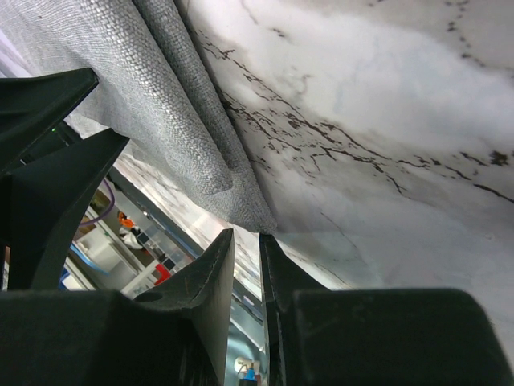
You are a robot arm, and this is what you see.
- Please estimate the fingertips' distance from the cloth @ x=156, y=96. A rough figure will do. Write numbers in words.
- eight centimetres
